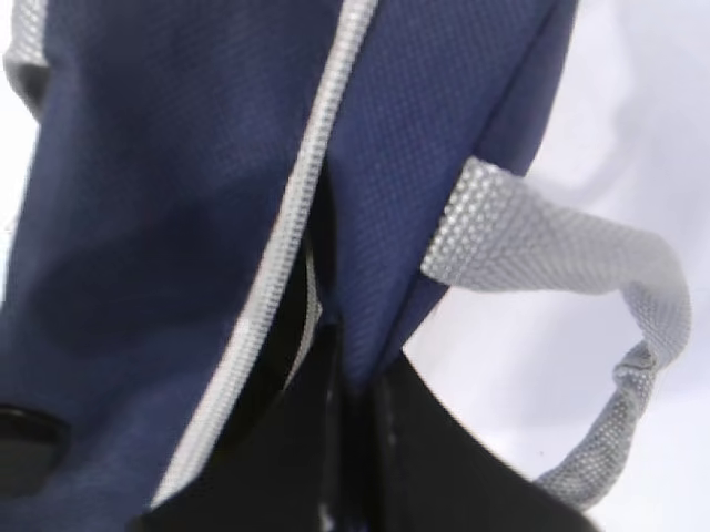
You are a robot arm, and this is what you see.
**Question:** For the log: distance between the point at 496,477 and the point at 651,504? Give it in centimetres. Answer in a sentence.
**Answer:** That's roughly 28.6 cm.

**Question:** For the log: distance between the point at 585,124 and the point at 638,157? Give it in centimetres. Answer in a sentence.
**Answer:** That's roughly 3.3 cm.

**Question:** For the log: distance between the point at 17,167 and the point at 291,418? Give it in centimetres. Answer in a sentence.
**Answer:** That's roughly 35.7 cm.

